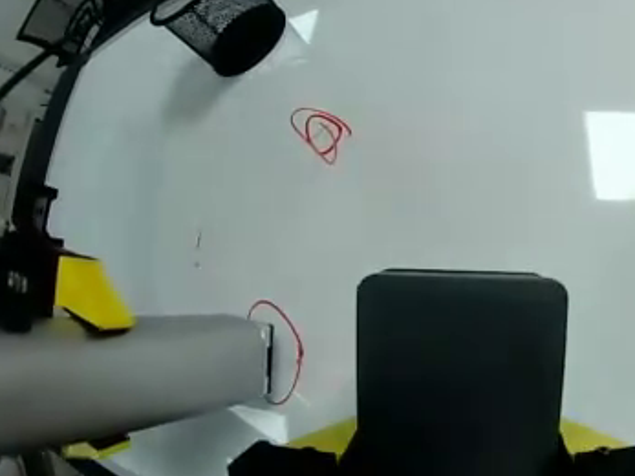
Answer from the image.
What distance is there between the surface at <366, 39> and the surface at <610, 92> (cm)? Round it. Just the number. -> 18
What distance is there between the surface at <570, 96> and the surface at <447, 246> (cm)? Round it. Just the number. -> 13
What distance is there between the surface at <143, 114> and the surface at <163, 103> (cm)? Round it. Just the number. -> 4
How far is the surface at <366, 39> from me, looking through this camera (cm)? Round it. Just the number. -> 27
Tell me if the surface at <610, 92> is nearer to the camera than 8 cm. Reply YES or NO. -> NO.
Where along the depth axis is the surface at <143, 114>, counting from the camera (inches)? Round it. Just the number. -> 16
